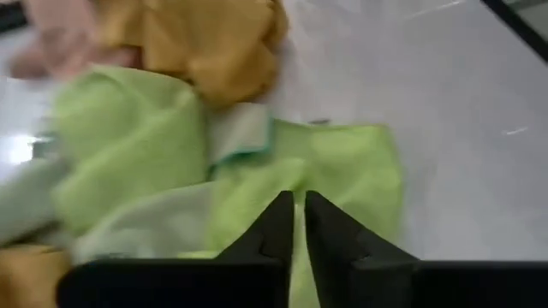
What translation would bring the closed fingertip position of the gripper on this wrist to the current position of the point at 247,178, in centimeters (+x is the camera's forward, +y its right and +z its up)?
(12.8, -3.4, 0.0)

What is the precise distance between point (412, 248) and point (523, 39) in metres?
0.250

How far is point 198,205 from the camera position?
0.782 feet

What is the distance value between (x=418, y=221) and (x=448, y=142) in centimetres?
8.0

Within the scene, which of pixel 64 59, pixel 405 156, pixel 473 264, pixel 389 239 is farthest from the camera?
pixel 64 59

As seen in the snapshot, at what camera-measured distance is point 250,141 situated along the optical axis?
251 millimetres

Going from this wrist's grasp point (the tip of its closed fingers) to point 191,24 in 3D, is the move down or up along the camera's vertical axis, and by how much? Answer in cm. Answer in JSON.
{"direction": "up", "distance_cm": 13.1}

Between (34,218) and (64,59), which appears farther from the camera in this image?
(64,59)

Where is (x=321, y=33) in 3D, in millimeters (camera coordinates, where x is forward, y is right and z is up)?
(337, 55, 150)

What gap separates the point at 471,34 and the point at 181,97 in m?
0.310

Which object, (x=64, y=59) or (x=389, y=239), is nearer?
(x=389, y=239)

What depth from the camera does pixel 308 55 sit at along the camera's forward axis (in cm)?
32.5

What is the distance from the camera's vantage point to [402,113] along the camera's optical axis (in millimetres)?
267

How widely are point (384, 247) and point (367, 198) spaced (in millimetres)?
151

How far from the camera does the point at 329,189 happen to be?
226 mm

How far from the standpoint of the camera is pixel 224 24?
244 millimetres

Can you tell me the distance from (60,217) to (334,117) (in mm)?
265

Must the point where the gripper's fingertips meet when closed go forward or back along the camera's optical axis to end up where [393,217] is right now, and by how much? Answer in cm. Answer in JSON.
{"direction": "forward", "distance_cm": 9.3}

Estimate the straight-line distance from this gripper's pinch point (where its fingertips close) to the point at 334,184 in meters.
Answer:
0.125

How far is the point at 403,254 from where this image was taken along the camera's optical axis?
0.061 m

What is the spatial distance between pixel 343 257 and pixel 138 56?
34.6 centimetres

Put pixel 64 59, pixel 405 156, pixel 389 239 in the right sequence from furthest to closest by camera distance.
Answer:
pixel 64 59 > pixel 405 156 > pixel 389 239

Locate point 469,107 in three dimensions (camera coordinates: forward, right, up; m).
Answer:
(0.257, 0.181, 0.046)

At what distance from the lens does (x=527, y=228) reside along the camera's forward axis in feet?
0.670

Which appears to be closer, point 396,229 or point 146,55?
point 396,229

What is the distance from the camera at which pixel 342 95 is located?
28.9 centimetres

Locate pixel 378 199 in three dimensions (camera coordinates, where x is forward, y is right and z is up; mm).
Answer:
(206, 76, -32)
